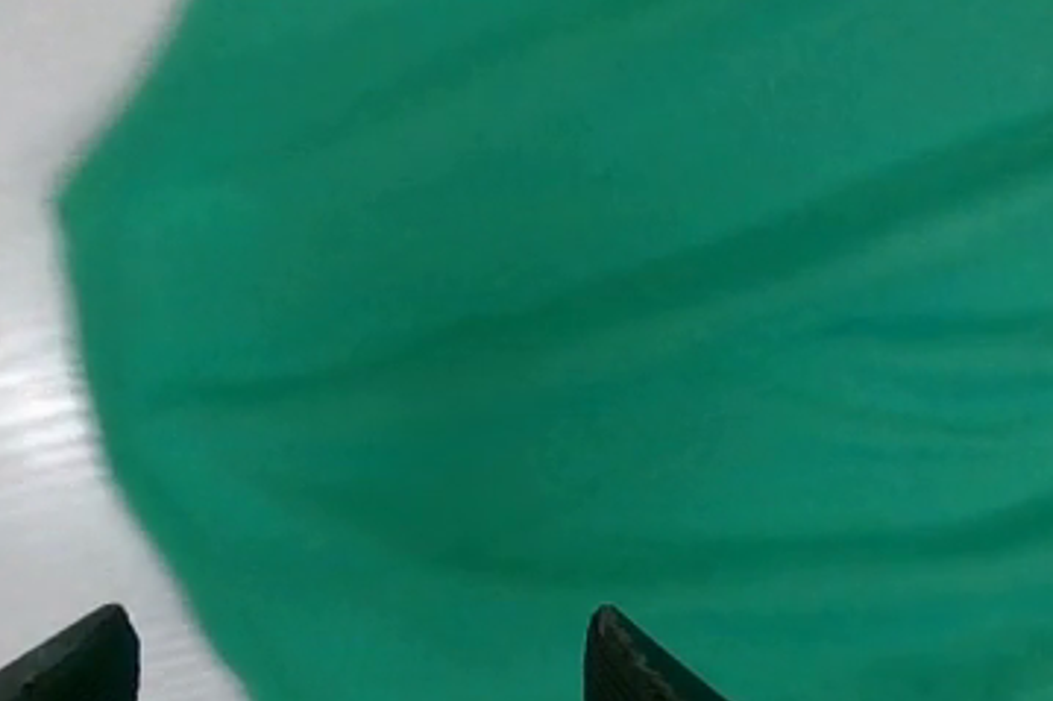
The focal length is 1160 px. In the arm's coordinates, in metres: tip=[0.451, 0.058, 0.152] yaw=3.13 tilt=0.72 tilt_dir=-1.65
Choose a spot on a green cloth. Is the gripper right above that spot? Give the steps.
Green cloth: pixel (761, 218)
Where the gripper would land: (344, 476)
Error right in the image ≈ 0.096 m
Error up in the image ≈ 0.061 m
Image right, in the arm's axes = (cos(yaw), sin(yaw)) = (cos(3.13), sin(3.13)) = (-1.000, 0.012)
Image up, in the arm's axes = (-sin(yaw), cos(yaw)) = (-0.012, -1.000)
Move = error right × image right + error up × image up = 0.096 × (-1.000, 0.012) + 0.061 × (-0.012, -1.000) = (-0.097, -0.060) m
Target = tip + move = (0.451, 0.058) + (-0.097, -0.060) = (0.354, -0.002) m
Length of the move = √((-0.097)² + (-0.060)²) = 0.114 m
Lined up (within 0.02 m)? 0.114 ≥ 0.02, so no
